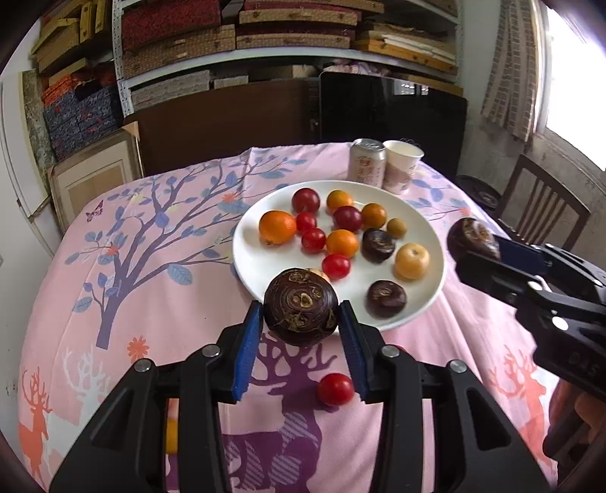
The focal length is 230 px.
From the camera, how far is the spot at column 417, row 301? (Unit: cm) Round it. 21
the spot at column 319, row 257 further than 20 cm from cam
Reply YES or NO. YES
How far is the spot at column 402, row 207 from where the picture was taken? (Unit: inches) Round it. 12
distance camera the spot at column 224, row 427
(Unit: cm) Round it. 15
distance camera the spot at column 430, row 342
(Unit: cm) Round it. 20
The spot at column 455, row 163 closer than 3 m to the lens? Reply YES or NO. YES
